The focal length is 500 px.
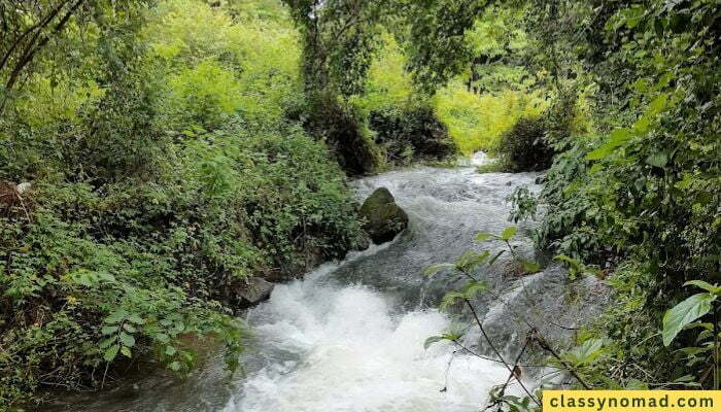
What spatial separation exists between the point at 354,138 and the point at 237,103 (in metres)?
3.45

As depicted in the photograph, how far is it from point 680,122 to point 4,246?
15.6 feet

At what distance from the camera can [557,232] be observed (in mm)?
5723

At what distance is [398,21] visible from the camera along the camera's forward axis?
25.0 ft

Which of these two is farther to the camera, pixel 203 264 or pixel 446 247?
pixel 446 247

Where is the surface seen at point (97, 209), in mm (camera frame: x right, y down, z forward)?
(-2802, 38, 5348)

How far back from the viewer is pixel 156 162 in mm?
6062

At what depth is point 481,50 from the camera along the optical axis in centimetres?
964

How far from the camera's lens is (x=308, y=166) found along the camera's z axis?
29.6 ft

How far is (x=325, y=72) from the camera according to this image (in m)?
9.98

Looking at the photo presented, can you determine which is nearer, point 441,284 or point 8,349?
point 8,349

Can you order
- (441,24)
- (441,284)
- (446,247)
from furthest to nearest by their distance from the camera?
(446,247) → (441,284) → (441,24)

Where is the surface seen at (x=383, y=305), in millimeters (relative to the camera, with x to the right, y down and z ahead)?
(318, 1363, 6887)

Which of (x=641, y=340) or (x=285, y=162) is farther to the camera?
(x=285, y=162)

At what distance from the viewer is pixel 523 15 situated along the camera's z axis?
21.7ft

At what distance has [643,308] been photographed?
2436mm

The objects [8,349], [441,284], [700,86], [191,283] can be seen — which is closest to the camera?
[700,86]

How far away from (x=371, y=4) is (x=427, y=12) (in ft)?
6.96

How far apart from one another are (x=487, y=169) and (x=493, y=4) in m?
8.89

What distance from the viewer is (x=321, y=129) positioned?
10.9m

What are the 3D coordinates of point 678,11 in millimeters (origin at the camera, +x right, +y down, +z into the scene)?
(1082, -661, 1710)

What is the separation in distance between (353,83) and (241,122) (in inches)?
82.8

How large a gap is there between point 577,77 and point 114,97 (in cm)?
560
